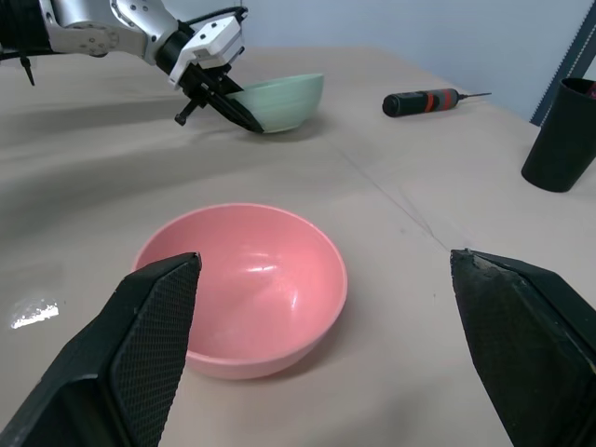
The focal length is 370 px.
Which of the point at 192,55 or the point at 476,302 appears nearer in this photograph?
the point at 476,302

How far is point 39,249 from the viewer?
29.1 centimetres

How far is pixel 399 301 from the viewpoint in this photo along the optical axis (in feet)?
0.935

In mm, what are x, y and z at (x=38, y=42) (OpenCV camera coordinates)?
(-247, -175, 353)

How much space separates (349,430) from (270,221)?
14.9 centimetres

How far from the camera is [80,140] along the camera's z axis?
413 mm

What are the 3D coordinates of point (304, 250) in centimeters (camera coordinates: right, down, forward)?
(0.9, 2.1, 28.3)

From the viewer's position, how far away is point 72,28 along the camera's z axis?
35.1cm

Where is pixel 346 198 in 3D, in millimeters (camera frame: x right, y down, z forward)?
(57, -26, 389)

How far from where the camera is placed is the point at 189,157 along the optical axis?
41.1cm

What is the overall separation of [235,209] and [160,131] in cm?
23.4

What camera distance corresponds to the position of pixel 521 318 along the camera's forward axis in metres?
0.069

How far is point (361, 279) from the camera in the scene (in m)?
0.300

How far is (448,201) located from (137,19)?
38.3 centimetres

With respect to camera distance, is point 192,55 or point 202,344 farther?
point 192,55

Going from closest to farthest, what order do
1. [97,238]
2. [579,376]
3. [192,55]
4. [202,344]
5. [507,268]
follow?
[579,376] < [507,268] < [202,344] < [97,238] < [192,55]

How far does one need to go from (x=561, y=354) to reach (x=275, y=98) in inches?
16.24

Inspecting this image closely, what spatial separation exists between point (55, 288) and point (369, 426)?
0.234m

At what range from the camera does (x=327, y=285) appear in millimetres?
256

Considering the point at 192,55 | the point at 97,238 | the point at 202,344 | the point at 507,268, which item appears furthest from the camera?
the point at 192,55

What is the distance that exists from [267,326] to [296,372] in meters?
0.038

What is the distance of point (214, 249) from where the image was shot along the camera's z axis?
0.274 metres

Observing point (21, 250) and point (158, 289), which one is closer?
point (158, 289)
